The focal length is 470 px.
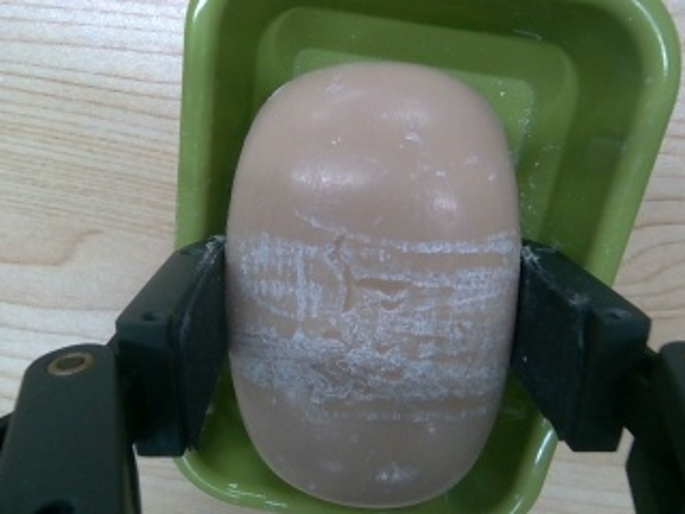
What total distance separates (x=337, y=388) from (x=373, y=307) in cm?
1.6

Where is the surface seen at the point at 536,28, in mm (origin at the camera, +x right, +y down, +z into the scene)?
(42, -49, 100)

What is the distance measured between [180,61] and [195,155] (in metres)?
0.04

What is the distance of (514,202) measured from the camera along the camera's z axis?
81 mm

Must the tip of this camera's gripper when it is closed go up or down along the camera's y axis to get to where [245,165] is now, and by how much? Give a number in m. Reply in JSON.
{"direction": "up", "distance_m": 0.022}

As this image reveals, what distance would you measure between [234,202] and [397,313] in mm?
35

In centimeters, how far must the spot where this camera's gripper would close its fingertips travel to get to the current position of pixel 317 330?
3.6

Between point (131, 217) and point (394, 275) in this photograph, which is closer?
point (394, 275)

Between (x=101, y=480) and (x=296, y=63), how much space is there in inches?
3.92

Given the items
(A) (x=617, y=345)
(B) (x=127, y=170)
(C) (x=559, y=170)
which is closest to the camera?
(A) (x=617, y=345)

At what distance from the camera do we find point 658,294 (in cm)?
13.2

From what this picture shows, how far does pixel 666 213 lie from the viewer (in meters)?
0.13

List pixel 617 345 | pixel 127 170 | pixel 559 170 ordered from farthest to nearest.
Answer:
pixel 127 170 → pixel 559 170 → pixel 617 345

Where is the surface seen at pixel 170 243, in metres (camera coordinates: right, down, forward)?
(-0.050, -0.004, 0.135)

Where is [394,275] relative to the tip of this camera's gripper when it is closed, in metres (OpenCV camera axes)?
(0.001, -0.004, -0.038)

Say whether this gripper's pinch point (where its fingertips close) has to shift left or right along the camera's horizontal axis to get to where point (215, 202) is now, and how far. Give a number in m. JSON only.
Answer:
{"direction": "left", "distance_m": 0.035}

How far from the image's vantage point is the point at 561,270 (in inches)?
3.18

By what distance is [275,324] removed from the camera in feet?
0.27

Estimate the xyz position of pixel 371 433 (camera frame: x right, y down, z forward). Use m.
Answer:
(0.005, 0.031, 0.082)

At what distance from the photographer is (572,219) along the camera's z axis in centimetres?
9.3

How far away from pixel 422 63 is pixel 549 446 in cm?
9.3

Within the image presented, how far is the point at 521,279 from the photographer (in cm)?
8.6

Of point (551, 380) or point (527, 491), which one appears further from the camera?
point (527, 491)

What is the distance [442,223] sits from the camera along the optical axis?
0.241ft

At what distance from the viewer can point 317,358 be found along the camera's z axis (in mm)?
80
